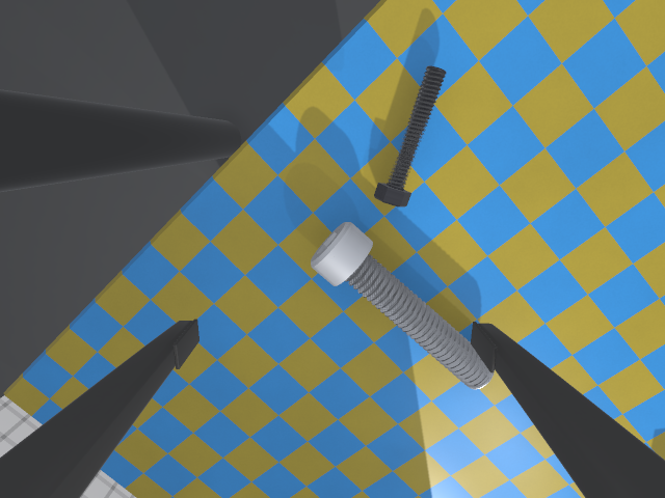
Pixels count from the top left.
**Question:** Which is at a greater distance from the camera, the surface at <137, 204> or the bolt @ <414, 133>?
A. the bolt @ <414, 133>
B. the surface at <137, 204>
**Answer:** B. the surface at <137, 204>

**Question:** Which is at a greater distance from the camera, the surface at <497, 431> or the surface at <388, 184>?
A. the surface at <497, 431>
B. the surface at <388, 184>
**Answer:** A. the surface at <497, 431>

**Question:** Which is at a greater distance from the camera, the surface at <15, 311> or the surface at <537, 286>?
A. the surface at <15, 311>
B. the surface at <537, 286>
**Answer:** A. the surface at <15, 311>

**Question:** Which is at a greater distance from the camera, the surface at <428, 35> or the surface at <632, 424>?
A. the surface at <632, 424>
B. the surface at <428, 35>
**Answer:** A. the surface at <632, 424>

**Question:** Estimate, in the real 3D scene, the distance from the surface at <428, 35> to the bolt @ <414, 133>.
A. 4cm
B. 8cm
**Answer:** A. 4cm

